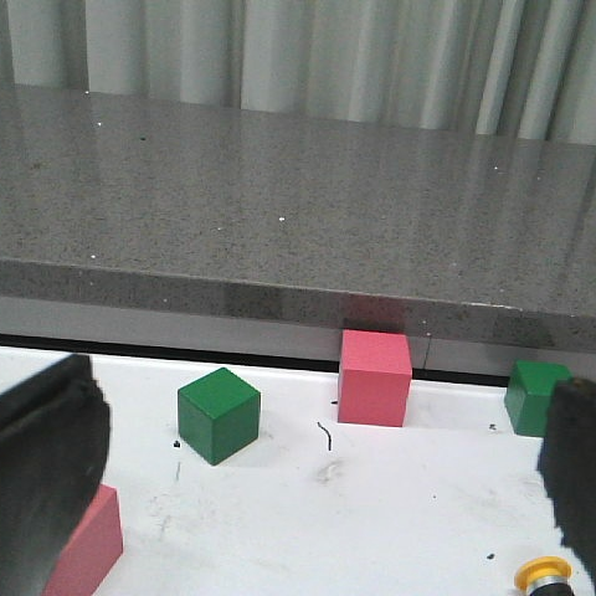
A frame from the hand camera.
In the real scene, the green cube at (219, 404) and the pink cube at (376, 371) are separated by 5.2 in, point to point.
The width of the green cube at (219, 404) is 2.9 in.
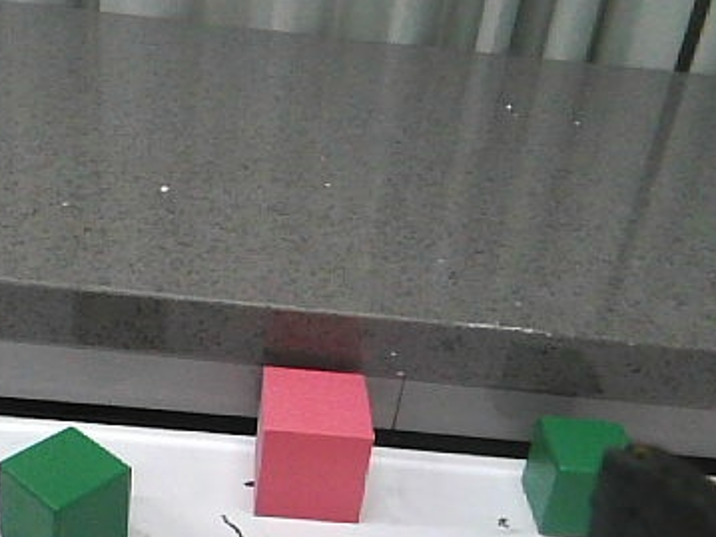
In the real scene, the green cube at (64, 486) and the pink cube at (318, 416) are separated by 5.5 in, point to point.
